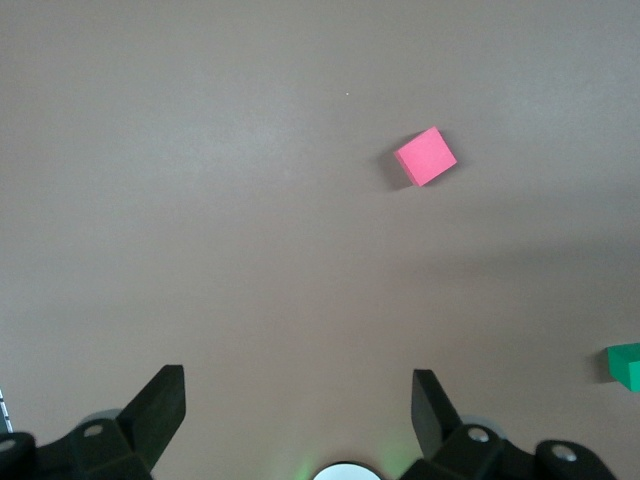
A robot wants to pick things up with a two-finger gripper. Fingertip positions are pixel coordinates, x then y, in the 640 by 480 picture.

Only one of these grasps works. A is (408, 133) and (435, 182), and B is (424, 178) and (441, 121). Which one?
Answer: A

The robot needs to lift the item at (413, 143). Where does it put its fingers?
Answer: [[398, 173], [448, 141]]

